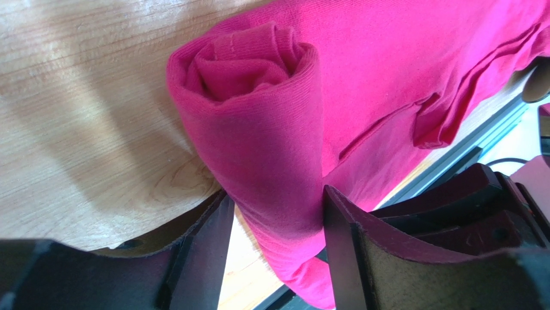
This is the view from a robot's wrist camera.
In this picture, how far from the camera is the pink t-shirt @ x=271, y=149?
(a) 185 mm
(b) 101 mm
b
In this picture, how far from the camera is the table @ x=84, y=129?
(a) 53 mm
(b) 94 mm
b
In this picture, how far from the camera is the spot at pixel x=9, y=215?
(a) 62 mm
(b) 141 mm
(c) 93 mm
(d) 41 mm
c
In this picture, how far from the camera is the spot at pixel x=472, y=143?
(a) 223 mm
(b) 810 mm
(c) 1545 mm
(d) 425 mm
d
